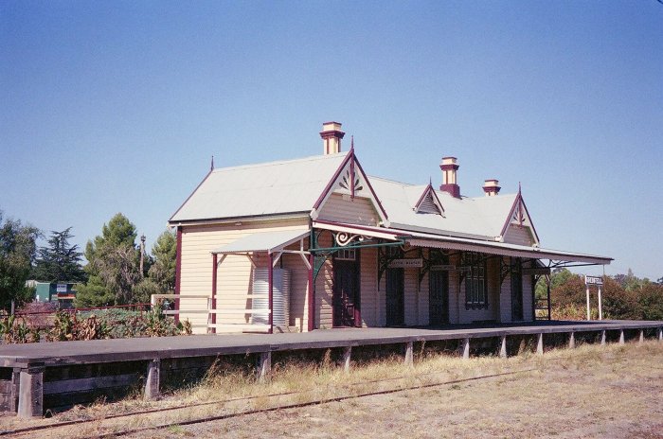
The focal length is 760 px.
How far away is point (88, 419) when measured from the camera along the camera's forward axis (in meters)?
9.84

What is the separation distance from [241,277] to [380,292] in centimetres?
449

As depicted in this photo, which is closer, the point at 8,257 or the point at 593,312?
the point at 593,312

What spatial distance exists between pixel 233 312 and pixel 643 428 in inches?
420

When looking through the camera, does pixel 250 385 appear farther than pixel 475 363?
No

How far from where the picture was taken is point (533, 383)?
594 inches

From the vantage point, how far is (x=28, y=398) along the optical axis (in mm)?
9859

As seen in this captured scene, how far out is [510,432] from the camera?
981 centimetres

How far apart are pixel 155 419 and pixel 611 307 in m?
34.9

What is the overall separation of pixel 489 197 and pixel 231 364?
70.0 ft

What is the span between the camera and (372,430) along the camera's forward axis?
990 centimetres

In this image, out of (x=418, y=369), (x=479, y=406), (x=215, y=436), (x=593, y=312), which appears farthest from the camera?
(x=593, y=312)

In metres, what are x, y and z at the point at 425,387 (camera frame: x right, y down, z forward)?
(1.74, 3.11, 14.00)

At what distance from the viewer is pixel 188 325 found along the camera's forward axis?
19516 mm

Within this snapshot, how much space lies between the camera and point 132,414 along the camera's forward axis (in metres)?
10.2

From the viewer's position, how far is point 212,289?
20.8 metres

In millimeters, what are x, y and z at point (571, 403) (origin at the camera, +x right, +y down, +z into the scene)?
(3951, 3031, 12453)

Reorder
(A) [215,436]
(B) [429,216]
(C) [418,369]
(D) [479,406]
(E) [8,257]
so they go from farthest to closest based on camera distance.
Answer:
(E) [8,257]
(B) [429,216]
(C) [418,369]
(D) [479,406]
(A) [215,436]

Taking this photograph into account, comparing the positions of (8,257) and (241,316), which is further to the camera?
(8,257)

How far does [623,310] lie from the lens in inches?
1578

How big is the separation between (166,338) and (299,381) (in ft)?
15.9

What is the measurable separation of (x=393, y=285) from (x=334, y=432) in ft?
46.9

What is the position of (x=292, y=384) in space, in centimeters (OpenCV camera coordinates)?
(-69, 289, 1324)
